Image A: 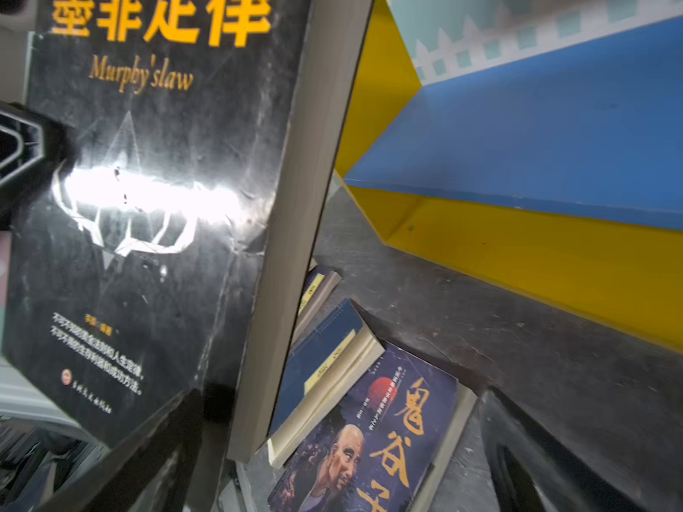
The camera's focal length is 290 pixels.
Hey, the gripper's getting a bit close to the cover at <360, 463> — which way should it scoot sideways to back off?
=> left
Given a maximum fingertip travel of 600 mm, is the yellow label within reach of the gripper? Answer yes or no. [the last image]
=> yes
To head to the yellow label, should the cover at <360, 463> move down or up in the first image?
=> up
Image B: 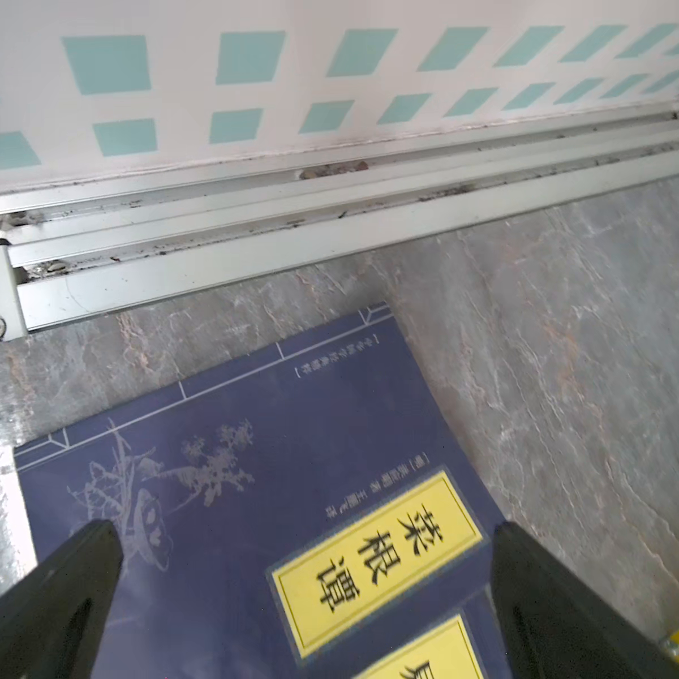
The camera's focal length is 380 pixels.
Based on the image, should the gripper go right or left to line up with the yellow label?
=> right
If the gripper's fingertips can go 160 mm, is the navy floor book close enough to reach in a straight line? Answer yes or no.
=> yes
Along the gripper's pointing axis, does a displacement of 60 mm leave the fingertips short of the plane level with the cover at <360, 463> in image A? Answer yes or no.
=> yes
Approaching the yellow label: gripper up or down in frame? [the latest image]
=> down
